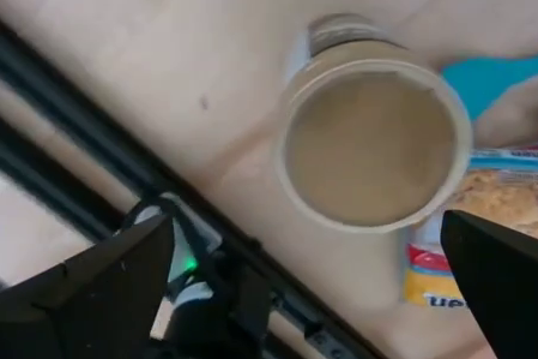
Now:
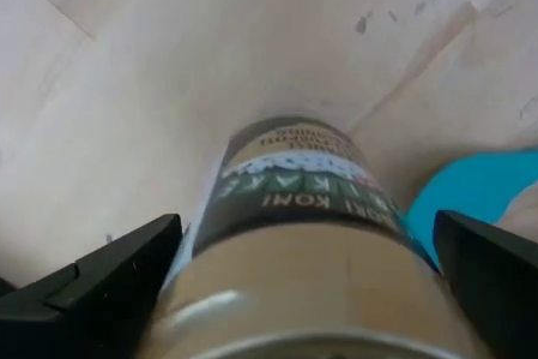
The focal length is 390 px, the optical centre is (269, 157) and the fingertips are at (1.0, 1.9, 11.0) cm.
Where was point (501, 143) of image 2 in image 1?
[497, 51]
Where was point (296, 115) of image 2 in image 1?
[351, 16]
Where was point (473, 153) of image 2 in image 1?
[476, 56]
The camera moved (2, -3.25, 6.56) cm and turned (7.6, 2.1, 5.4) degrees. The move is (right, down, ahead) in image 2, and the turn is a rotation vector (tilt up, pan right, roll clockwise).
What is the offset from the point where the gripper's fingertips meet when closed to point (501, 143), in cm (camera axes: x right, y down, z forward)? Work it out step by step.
In image 1: (497, 51)
Lens distortion: small
Corrected for the turn = (497, 51) rotated by (-7.6, -2.1, -5.4) degrees = (464, 87)
Shift in y = 87 − 143 = -56 px
Pixels from centre = 87 − 157 = -70 px
Depth = (focal length × move down − pixels from centre × move ahead) ÷ shift = (390 × (-3.25) − (-70) × 6.56) ÷ (-56) = (-1267.5 − (-459.2)) ÷ (-56) = -808.3 ÷ (-56) = 14.4 cm
Right of the camera = (x − centre x) × depth ÷ focal length = (501 − 269) × 14.4 ÷ 390 = 8.6 cm
Down from the camera = (y − centre y) × depth ÷ focal length = (143 − 157) × 14.4 ÷ 390 = -0.5 cm
From the fingertips = (right, down, depth) − fingertips = (8.6, -0.5, 14.4) − (1.0, 1.9, 11.0) = (7.6, -2.4, 3.4) cm
Between the fingers? no
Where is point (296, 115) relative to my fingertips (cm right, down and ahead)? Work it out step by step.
In image 1: (351, 16)
Lens distortion: small
Corrected for the turn = (351, 16) rotated by (-7.6, -2.1, -5.4) degrees = (323, 67)
Shift in y = 67 − 115 = -48 px
Pixels from centre = 67 − 157 = -90 px
Depth = (focal length × move down − pixels from centre × move ahead) ÷ shift = (390 × (-3.25) − (-90) × 6.56) ÷ (-48) = (-1267.5 − (-590.4)) ÷ (-48) = -677.1 ÷ (-48) = 14.1 cm
Right of the camera = (x − centre x) × depth ÷ focal length = (296 − 269) × 14.1 ÷ 390 = 1.0 cm
Down from the camera = (y − centre y) × depth ÷ focal length = (115 − 157) × 14.1 ÷ 390 = -1.5 cm
From the fingertips = (right, down, depth) − fingertips = (1.0, -1.5, 14.1) − (1.0, 1.9, 11.0) = (0.0, -3.4, 3.1) cm
Between the fingers? no
